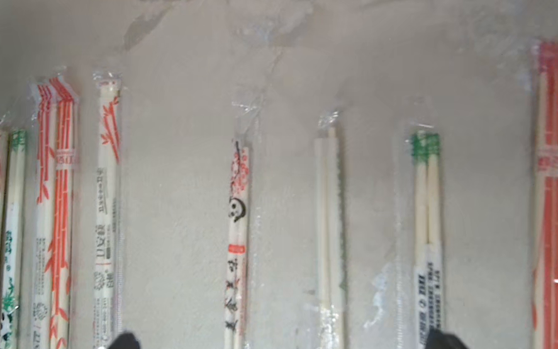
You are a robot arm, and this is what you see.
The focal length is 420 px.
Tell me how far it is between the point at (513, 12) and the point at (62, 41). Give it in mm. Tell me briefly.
Roughly 265 mm in a straight line.
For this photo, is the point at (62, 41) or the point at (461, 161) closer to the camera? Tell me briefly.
Pretty sure it's the point at (461, 161).
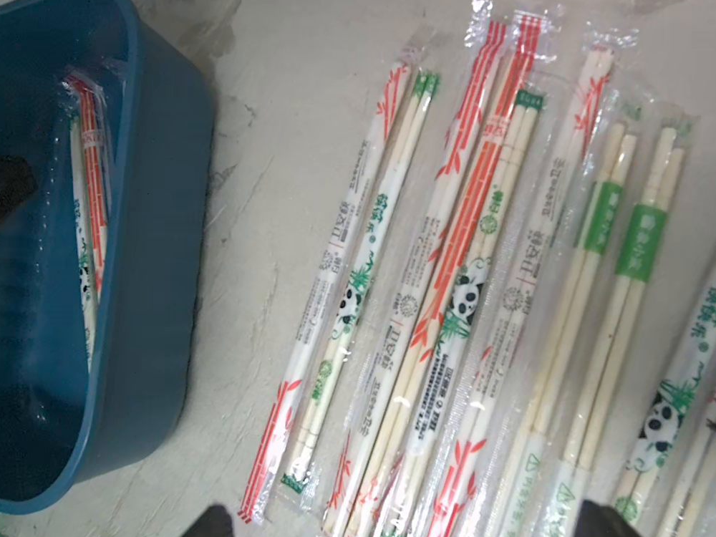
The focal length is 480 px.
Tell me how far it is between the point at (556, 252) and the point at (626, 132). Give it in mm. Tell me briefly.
Roughly 55 mm in a straight line.
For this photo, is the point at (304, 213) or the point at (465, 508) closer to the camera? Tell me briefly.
Pretty sure it's the point at (465, 508).
